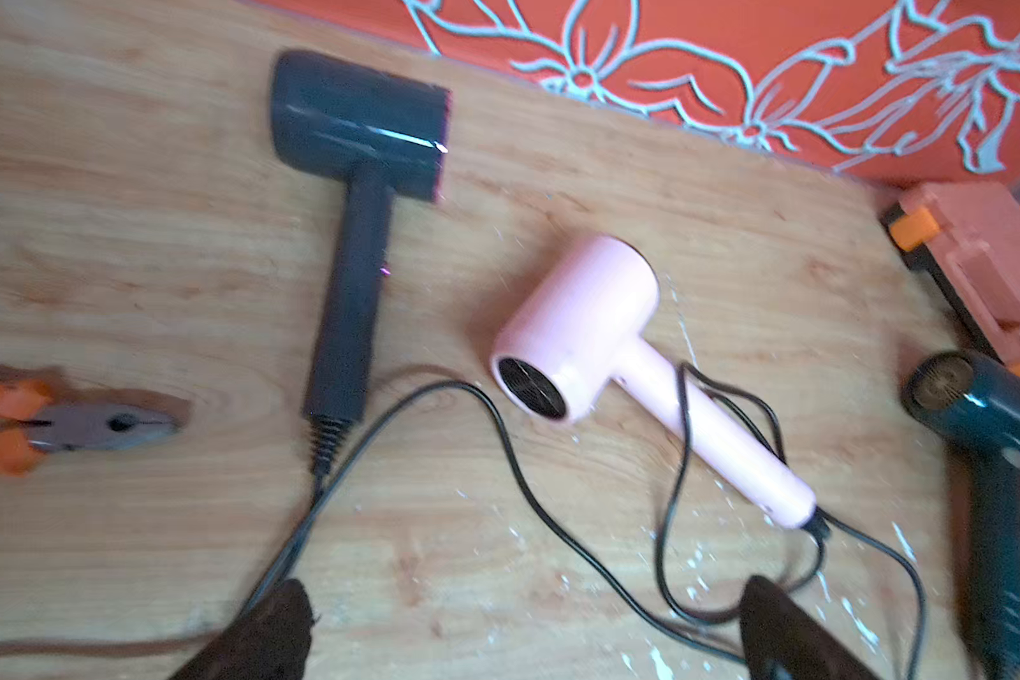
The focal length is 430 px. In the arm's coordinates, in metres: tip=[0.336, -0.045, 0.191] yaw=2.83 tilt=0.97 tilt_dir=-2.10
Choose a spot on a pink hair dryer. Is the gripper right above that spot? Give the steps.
Pink hair dryer: pixel (571, 343)
Where the gripper would land: (433, 592)
Offset right in the image ~ 0.061 m
Offset up in the image ~ 0.121 m
Image right, in the arm's axes = (cos(yaw), sin(yaw)) = (cos(2.83), sin(2.83)) = (-0.952, 0.307)
Image up, in the arm's axes = (-sin(yaw), cos(yaw)) = (-0.307, -0.952)
Move = offset right * image right + offset up * image up = 0.061 * (-0.952, 0.307) + 0.121 * (-0.307, -0.952) = (-0.095, -0.096) m
New position = tip + move = (0.336, -0.045) + (-0.095, -0.096) = (0.241, -0.141) m
Distance to move = sqrt((-0.095)**2 + (-0.096)**2) = 0.135 m
Lined up (within 0.02 m)? 0.135 >= 0.02, so no
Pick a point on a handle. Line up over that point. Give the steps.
Handle: pixel (350, 308)
Where the gripper would land: (433, 592)
Offset right in the image ~ -0.066 m
Offset up in the image ~ 0.142 m
Image right, in the arm's axes = (cos(yaw), sin(yaw)) = (cos(2.83), sin(2.83)) = (-0.952, 0.307)
Image up, in the arm's axes = (-sin(yaw), cos(yaw)) = (-0.307, -0.952)
Move = offset right * image right + offset up * image up = -0.066 * (-0.952, 0.307) + 0.142 * (-0.307, -0.952) = (0.019, -0.155) m
New position = tip + move = (0.336, -0.045) + (0.019, -0.155) = (0.355, -0.200) m
Distance to move = sqrt(0.019**2 + (-0.155)**2) = 0.156 m
Lined up to begin with (within 0.02 m)? 0.156 >= 0.02, so no
